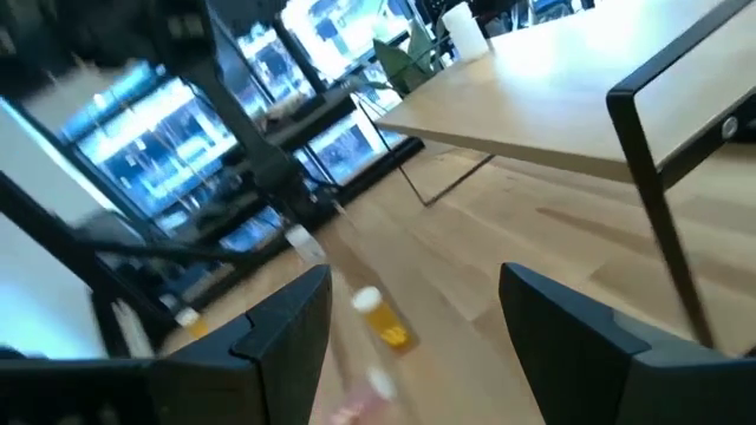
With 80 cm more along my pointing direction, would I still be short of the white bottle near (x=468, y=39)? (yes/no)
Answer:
no
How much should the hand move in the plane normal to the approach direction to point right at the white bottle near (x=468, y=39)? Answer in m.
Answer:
Shift 0.086 m to the right and 0.090 m up.
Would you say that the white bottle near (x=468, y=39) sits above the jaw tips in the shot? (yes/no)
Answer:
Yes.
